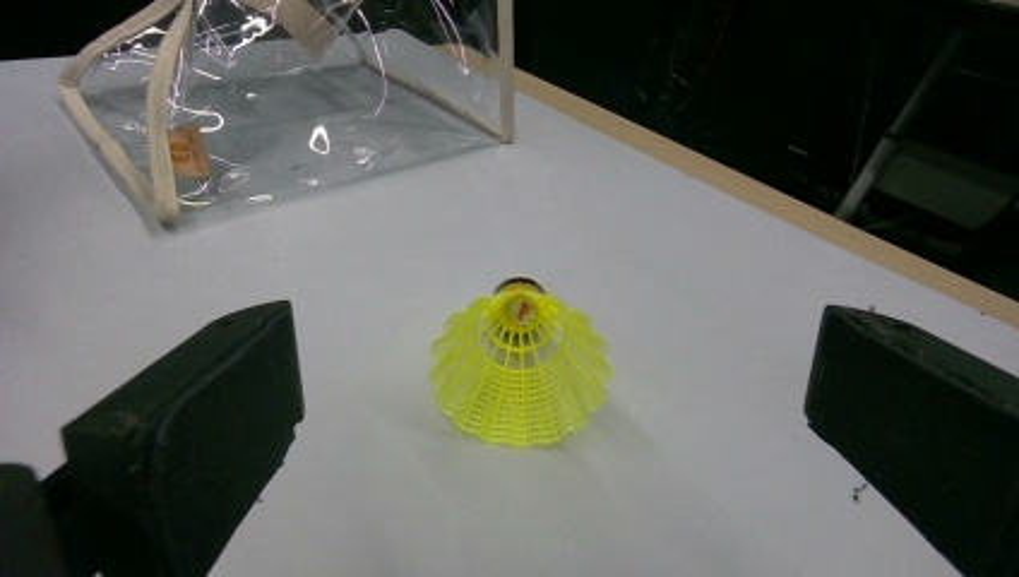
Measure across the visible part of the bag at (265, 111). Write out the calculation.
True size ≈ 30.4 cm
Endpoints: (68, 111), (513, 111)
Size in the image = 513 − 68 = 445 px
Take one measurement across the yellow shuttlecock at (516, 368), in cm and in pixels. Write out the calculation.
True size ≈ 6.6 cm
Endpoints: (447, 322), (587, 415)
Size in the image = √((587 − 447)² + (415 − 322)²) = 168 px
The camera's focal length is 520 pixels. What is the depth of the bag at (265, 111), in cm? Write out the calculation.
Distance from the camera = focal length × true size ÷ size in the image = 520 × 30.4 ÷ 445 = 35.5 cm
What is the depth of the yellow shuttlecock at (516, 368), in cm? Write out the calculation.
Distance from the camera = focal length × true size ÷ size in the image = 520 × 6.6 ÷ 168 = 20.4 cm
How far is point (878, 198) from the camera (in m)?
1.49
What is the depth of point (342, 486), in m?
0.18
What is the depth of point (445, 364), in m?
0.20
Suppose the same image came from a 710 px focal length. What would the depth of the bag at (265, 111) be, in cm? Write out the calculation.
Distance from the camera = focal length × true size ÷ size in the image = 710 × 30.4 ÷ 445 = 48.5 cm
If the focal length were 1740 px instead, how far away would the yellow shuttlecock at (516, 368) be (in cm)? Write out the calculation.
Distance from the camera = focal length × true size ÷ size in the image = 1740 × 6.6 ÷ 168 = 68.4 cm
